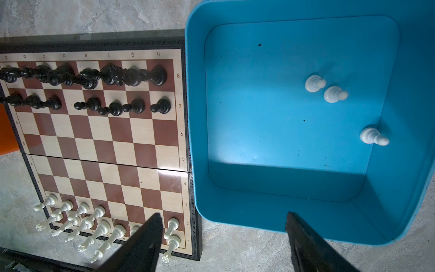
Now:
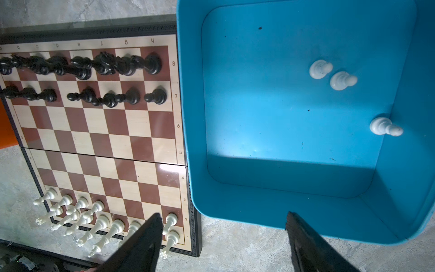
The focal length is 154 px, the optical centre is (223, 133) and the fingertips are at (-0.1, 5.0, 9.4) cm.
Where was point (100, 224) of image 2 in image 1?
[102, 229]
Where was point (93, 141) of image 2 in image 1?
[96, 148]
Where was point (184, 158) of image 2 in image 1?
[187, 164]
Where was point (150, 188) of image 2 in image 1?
[152, 193]
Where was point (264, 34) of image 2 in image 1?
[263, 50]
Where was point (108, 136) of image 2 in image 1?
[112, 143]
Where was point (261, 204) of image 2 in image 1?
[260, 208]
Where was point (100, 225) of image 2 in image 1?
[101, 230]
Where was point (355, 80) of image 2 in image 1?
[346, 95]
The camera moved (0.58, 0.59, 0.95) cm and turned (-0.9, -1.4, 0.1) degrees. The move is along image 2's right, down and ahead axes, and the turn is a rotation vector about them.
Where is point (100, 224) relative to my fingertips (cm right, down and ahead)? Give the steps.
In image 1: (102, 229)
Lens distortion: small
Without the rotation = (102, 229) rotated by (0.9, 1.4, -0.1) degrees = (109, 224)
Shift in x = 109 - 100 = 9 px, too small to triangulate
Depth ≈ 23.8 cm
Right of the camera ≈ -19.1 cm
Down from the camera ≈ 13.2 cm
From the fingertips = (right, down, depth) - fingertips = (-19.1, 13.2, 23.8) - (-0.1, 5.0, 9.4) = (-19.0, 8.2, 14.4) cm
Would closing now pinch that exact spot? no
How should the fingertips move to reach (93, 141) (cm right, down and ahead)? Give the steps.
In image 1: (96, 148)
Lens distortion: small
Without the rotation = (96, 148) rotated by (0.9, 1.4, -0.1) degrees = (102, 146)
Shift in x = 102 - 93 = 9 px, too small to triangulate
Depth ≈ 20.7 cm
Right of the camera ≈ -17.7 cm
Down from the camera ≈ 1.0 cm
From the fingertips = (right, down, depth) - fingertips = (-17.7, 1.0, 20.7) - (-0.1, 5.0, 9.4) = (-17.6, -4.0, 11.3) cm
Would closing now pinch that exact spot? no
